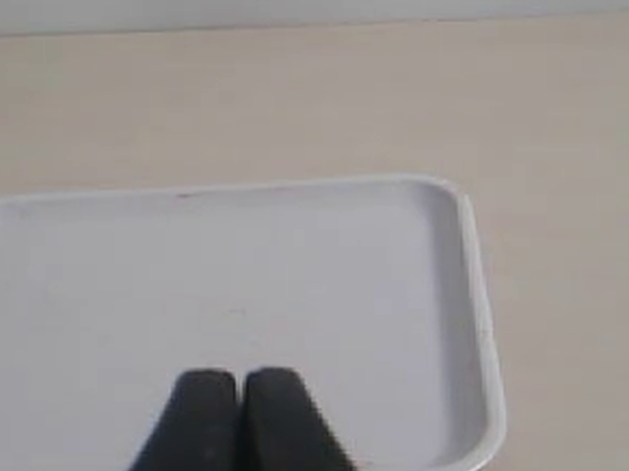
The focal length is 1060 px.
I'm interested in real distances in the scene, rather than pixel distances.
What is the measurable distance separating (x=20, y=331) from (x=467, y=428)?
0.637 feet

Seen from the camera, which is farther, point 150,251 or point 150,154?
point 150,154

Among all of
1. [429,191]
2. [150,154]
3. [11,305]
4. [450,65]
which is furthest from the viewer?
[450,65]

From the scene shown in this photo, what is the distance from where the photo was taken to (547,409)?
0.40 m

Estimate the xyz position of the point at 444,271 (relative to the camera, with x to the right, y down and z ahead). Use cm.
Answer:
(5.5, 1.5, 46.2)

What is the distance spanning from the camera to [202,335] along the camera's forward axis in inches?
17.38

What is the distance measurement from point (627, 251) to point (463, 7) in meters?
0.27

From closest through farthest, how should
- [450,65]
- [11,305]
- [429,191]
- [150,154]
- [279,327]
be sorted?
[279,327]
[11,305]
[429,191]
[150,154]
[450,65]

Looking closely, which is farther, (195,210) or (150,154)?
(150,154)

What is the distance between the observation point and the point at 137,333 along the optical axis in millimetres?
447

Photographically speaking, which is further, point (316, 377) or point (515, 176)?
point (515, 176)

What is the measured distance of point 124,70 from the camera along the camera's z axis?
2.214 ft

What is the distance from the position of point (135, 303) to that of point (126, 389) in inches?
2.17

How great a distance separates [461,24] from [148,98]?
206 mm

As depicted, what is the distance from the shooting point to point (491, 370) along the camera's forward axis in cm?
40.1

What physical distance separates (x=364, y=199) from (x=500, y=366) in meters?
0.12

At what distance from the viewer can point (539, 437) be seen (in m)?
0.39

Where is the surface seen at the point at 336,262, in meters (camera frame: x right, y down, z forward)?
(0.009, 0.012, 0.475)

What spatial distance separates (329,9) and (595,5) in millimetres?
166

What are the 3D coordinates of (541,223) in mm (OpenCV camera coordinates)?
(102, -6, 491)

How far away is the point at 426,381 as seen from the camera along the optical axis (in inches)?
16.14

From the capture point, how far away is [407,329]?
1.427 feet

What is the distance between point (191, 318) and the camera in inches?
17.77
